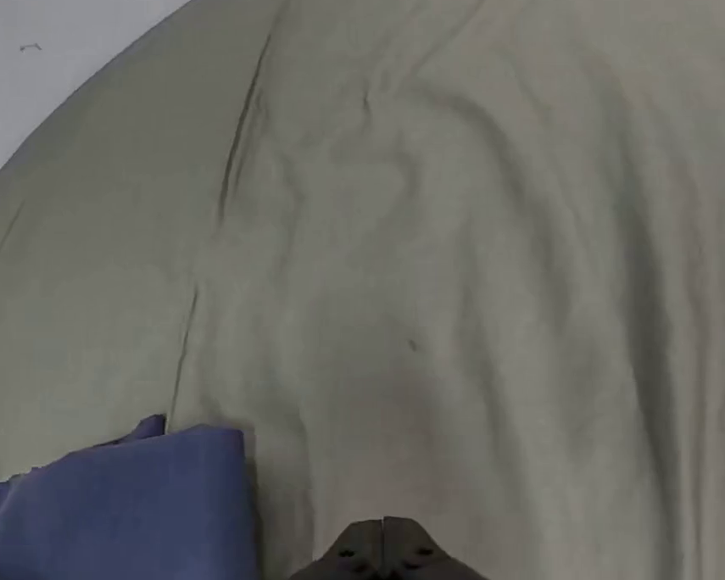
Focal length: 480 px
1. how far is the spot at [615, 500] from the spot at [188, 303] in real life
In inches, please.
About 10.1 in.
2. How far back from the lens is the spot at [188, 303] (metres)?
About 0.290 m.
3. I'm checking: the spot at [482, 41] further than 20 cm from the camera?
Yep.
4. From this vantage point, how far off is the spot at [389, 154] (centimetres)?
About 28.0 cm.
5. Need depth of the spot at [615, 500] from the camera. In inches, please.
About 5.4 in.
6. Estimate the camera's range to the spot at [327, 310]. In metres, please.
About 0.237 m.
